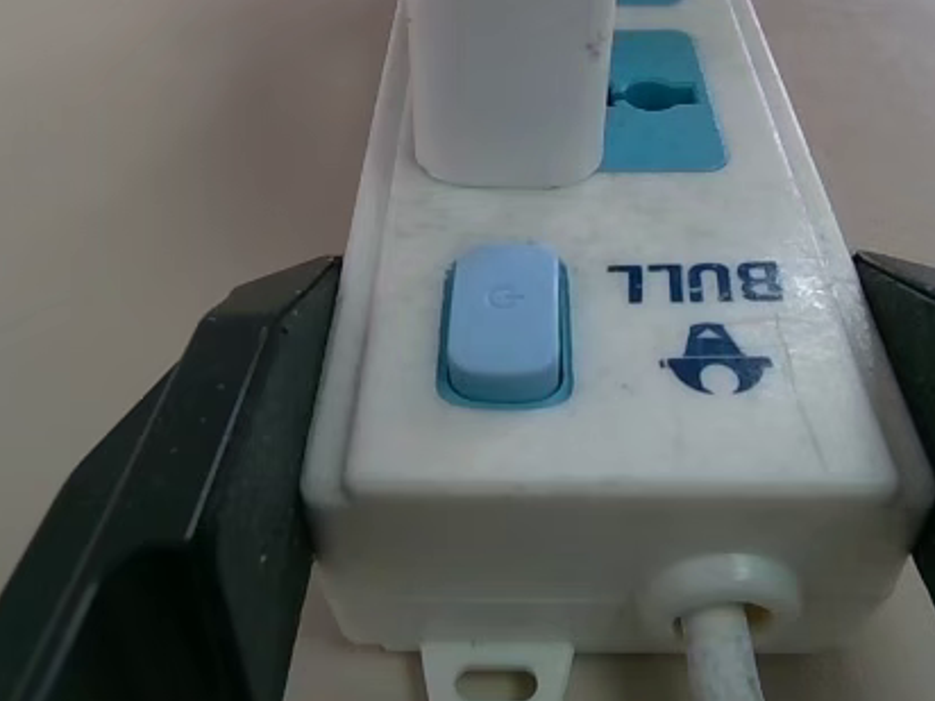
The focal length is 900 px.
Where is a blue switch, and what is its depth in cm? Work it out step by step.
Position in the image: (502, 343)
Endpoints: (445, 325), (566, 325)
Span in pixels = 566 - 445 = 121 px
Actual span ~ 1.2 cm
Distance from the camera = focal length * actual span / span in pixels = 900 * 1.2 / 121 = 8.9 cm
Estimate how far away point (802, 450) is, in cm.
8.0
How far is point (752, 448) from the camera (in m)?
0.080
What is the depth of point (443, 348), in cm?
8.9
